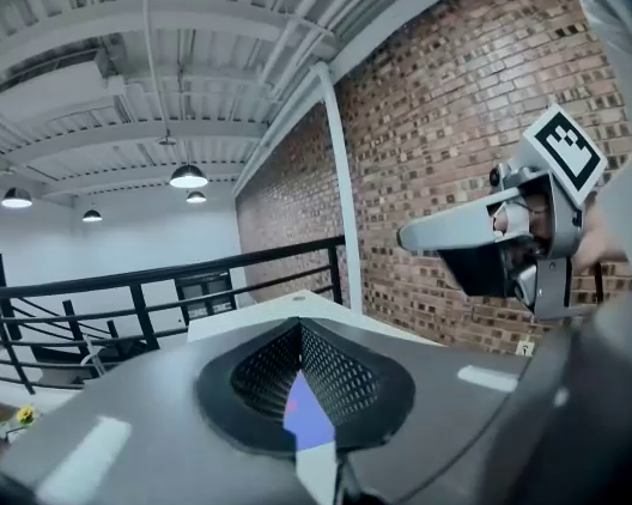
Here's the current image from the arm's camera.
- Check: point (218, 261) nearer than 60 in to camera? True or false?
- true
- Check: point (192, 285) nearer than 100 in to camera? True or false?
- false
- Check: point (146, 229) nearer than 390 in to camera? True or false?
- true
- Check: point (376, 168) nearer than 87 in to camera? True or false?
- true
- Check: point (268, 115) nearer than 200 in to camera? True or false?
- true
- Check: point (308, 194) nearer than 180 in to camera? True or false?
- true
